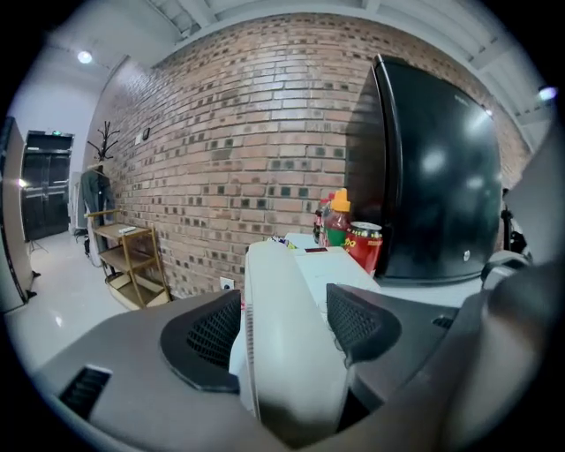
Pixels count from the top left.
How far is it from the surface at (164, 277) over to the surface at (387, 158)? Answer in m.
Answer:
My estimate is 1.464 m.
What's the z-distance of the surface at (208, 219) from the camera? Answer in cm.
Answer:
It's 66.8 cm away.
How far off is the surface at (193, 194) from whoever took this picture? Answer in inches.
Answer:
25.9 in.
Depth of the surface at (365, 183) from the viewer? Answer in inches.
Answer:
Depth: 11.3 in.
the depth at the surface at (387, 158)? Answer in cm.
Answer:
It's about 18.2 cm away.
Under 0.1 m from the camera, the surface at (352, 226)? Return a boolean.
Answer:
False
